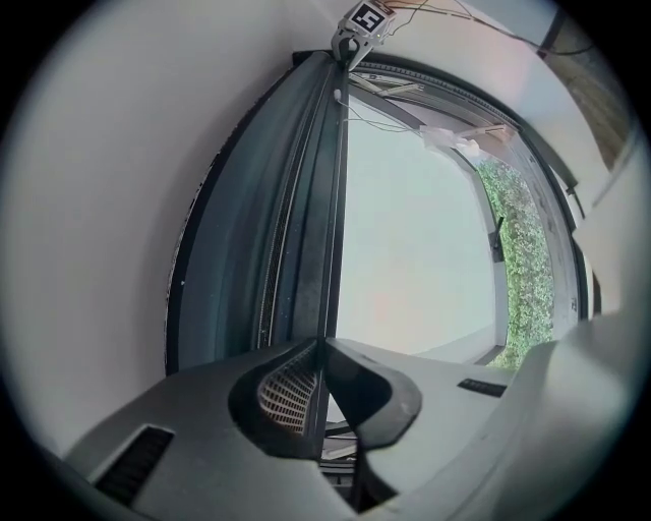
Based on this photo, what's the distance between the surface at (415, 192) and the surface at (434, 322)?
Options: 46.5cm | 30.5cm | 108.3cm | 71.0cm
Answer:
30.5cm
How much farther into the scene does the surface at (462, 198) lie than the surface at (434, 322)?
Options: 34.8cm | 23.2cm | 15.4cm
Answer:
15.4cm
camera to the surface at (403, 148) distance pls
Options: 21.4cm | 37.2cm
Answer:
37.2cm
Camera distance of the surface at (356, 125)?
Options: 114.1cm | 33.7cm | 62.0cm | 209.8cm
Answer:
33.7cm
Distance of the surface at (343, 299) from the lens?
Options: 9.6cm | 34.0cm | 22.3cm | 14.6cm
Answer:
22.3cm
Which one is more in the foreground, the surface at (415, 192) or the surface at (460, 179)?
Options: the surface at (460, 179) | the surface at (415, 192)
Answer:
the surface at (415, 192)
